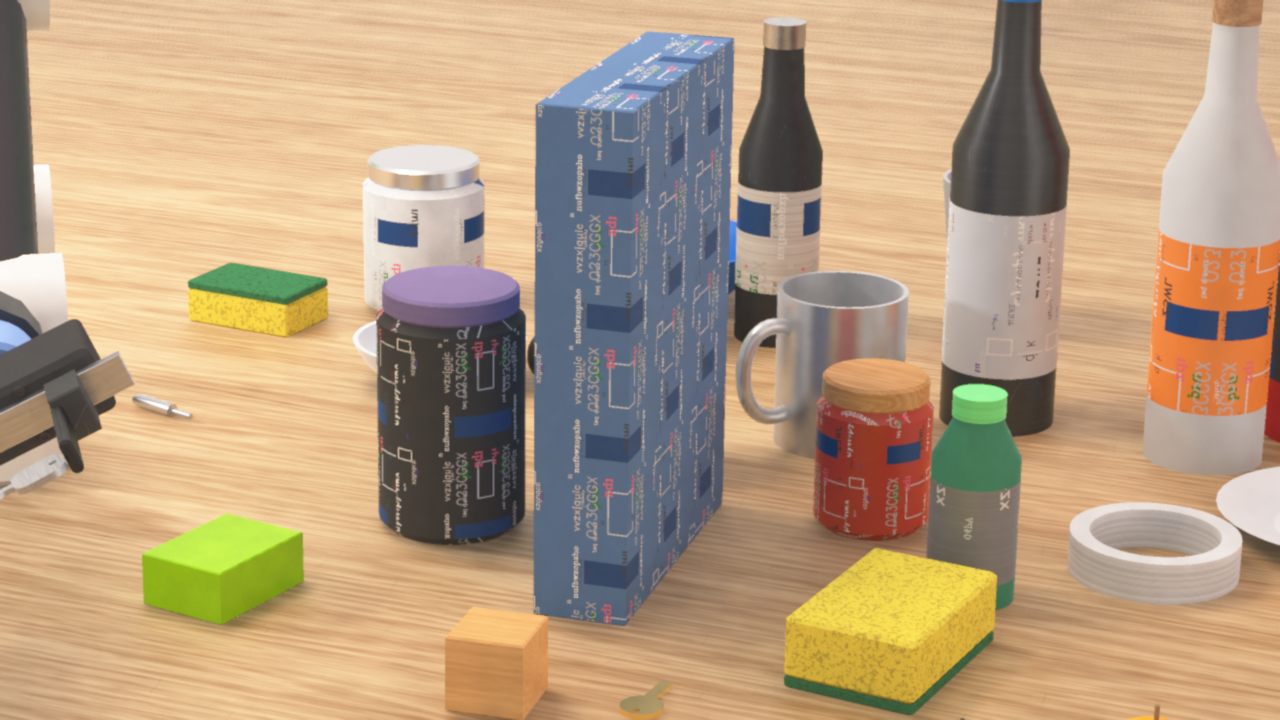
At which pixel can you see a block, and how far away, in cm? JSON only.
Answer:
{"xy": [496, 663], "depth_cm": 148.0}

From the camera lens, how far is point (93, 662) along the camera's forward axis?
1548mm

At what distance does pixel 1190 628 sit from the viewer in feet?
5.30

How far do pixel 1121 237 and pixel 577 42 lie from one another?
2.841 ft

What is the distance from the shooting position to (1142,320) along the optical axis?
2162 millimetres

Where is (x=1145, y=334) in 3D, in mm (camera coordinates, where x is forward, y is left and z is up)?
(2129, -370, 19)

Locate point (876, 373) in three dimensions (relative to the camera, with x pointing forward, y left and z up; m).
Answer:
(1.731, -0.141, -0.008)

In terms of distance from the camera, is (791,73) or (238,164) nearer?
(791,73)

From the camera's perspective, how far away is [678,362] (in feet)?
5.42

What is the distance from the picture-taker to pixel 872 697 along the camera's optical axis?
4.948 feet

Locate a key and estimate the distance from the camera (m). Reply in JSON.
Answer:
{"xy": [645, 703], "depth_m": 1.503}

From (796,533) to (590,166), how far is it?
319 mm

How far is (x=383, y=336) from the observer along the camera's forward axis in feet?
5.55

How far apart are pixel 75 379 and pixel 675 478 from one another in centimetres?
43.4

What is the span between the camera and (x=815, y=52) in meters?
3.04

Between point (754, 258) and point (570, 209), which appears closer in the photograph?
point (570, 209)

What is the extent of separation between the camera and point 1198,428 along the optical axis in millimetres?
1840

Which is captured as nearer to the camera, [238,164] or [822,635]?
[822,635]

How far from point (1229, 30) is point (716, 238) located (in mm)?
352
